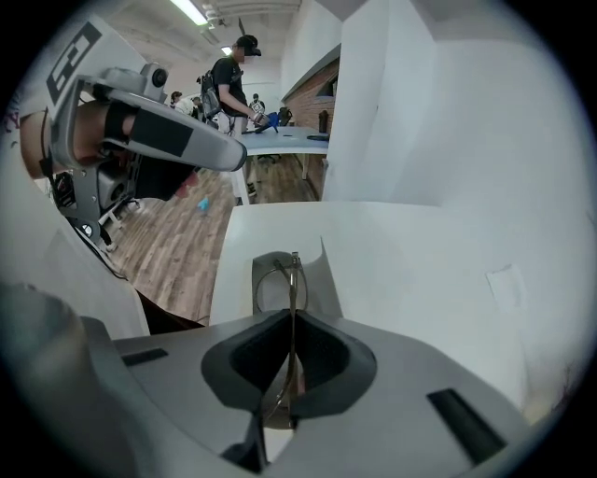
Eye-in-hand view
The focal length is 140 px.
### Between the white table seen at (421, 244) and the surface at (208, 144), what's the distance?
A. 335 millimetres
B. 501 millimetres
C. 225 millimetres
A

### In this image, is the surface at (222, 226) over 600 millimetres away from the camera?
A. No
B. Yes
B

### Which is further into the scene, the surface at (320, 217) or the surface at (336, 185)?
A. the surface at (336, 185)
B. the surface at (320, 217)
A

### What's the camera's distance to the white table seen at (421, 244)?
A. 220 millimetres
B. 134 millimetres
A

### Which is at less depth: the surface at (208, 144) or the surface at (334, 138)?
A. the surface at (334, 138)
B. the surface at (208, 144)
B

